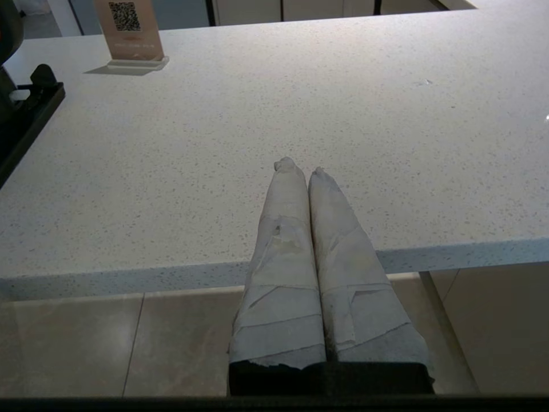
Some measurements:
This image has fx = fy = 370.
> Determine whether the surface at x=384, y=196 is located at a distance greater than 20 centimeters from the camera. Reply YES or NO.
YES
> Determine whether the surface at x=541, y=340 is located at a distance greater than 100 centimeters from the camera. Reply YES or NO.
NO
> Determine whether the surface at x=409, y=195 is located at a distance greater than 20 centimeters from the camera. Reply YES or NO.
YES
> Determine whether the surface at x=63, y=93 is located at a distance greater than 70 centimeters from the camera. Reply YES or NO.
NO
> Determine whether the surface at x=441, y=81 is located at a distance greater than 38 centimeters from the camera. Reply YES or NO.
YES
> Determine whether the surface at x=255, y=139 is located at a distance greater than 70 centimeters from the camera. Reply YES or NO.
NO
